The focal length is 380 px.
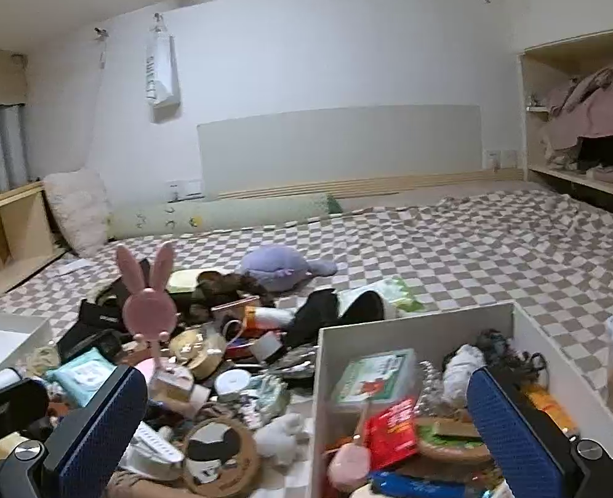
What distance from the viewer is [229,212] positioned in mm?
1401

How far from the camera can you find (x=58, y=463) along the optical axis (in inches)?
2.36

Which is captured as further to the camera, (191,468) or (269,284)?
(269,284)

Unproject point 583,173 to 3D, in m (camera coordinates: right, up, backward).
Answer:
(1.041, 0.294, -1.137)

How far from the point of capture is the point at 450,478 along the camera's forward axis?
0.255 m

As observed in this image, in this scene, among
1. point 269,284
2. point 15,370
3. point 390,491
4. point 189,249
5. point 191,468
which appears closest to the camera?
point 390,491

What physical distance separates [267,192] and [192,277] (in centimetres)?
79.6

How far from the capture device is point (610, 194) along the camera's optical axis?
3.195ft

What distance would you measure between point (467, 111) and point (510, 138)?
24.0 centimetres

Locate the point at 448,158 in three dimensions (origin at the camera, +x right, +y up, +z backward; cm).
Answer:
(58.9, 37.7, -146.9)

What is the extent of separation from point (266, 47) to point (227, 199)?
0.624 m

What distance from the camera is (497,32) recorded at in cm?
128.0

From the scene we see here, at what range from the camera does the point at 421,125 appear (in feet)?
4.672

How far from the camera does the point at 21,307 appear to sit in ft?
2.750

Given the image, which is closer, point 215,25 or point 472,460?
point 472,460

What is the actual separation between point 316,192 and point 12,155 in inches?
53.85

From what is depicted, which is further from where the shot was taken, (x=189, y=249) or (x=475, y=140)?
(x=475, y=140)

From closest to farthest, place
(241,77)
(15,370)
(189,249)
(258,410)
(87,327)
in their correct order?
(258,410), (15,370), (87,327), (189,249), (241,77)

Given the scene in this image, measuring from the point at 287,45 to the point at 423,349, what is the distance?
4.179 ft

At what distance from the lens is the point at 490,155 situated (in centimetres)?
146.2

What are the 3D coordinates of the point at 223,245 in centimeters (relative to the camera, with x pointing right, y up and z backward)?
(-26.9, 1.0, -120.8)

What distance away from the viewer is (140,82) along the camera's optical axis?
1.340 meters

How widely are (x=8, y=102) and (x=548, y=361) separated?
1945 millimetres
